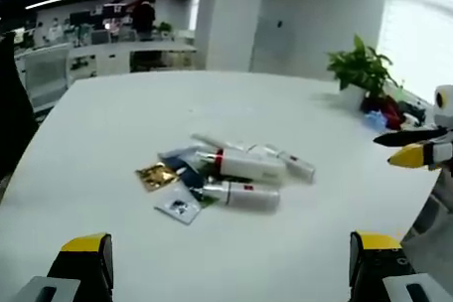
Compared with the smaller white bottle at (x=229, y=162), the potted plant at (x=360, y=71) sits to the right in the photo.
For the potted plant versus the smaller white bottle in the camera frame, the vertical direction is up.
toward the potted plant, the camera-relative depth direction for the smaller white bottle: farther
